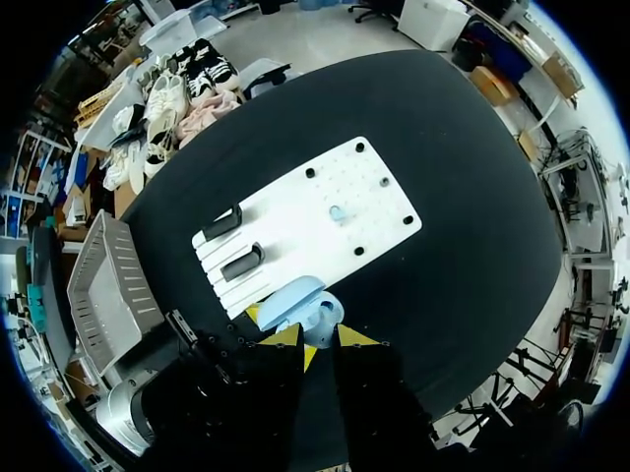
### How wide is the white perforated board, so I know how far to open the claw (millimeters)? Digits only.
158

